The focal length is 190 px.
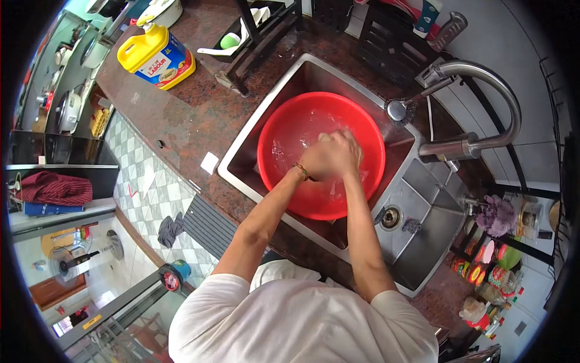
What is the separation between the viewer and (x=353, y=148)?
405mm

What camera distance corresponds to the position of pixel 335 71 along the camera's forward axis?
1.447ft

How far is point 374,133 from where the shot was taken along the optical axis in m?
0.534

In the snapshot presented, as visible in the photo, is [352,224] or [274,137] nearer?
[352,224]

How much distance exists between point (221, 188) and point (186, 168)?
127 millimetres

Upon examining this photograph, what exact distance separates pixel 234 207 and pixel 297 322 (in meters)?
0.338

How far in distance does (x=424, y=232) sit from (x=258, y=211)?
2.229ft

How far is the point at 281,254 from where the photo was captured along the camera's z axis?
0.468m

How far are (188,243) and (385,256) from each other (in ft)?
4.793

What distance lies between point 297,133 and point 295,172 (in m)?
0.204

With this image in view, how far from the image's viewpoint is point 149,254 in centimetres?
137.9

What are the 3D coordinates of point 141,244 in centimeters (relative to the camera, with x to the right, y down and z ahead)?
(-156.6, 66.8, 137.0)

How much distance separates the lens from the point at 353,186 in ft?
1.309

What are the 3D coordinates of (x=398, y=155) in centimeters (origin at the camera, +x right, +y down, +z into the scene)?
(36.2, -8.4, 56.1)

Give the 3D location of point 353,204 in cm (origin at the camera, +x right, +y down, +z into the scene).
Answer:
(13.5, 5.4, 39.3)

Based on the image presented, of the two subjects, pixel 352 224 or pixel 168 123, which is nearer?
pixel 352 224

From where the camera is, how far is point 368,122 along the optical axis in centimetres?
52.9

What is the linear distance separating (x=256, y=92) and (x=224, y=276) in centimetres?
44.0

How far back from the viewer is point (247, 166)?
0.629 meters

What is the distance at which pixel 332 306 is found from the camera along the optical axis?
9.04 inches
